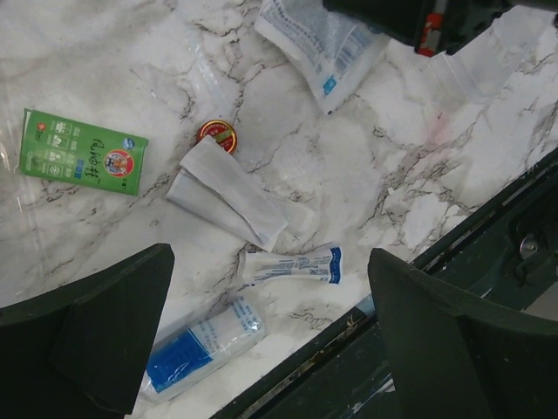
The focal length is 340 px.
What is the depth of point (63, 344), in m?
0.075
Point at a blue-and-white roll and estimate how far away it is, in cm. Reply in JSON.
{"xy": [202, 343], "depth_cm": 21.8}
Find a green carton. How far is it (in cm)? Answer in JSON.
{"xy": [83, 161], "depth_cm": 18.1}
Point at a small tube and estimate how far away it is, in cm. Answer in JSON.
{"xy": [292, 264], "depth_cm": 25.4}
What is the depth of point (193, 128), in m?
0.221
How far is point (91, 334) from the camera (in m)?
0.087
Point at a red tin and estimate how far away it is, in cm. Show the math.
Location: (219, 133)
Edge pixels: (200, 128), (236, 140)
Span in pixels = sqrt((236 - 200)**2 + (140 - 128)**2) = 38 px
True span ~ 2.4 cm
Depth = focal length * true span / span in pixels = 340 * 2.4 / 38 = 21.5 cm
